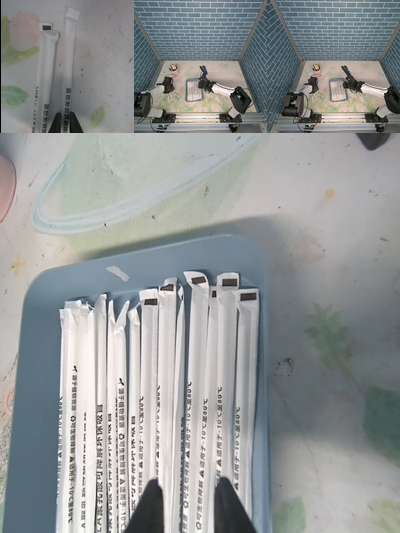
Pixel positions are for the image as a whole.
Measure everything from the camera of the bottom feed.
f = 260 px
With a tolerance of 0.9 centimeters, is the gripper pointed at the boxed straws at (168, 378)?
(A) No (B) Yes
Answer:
A
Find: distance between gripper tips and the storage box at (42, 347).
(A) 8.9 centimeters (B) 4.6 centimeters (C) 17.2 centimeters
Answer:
C
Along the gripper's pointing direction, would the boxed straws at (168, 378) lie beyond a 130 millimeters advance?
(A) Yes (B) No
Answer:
B
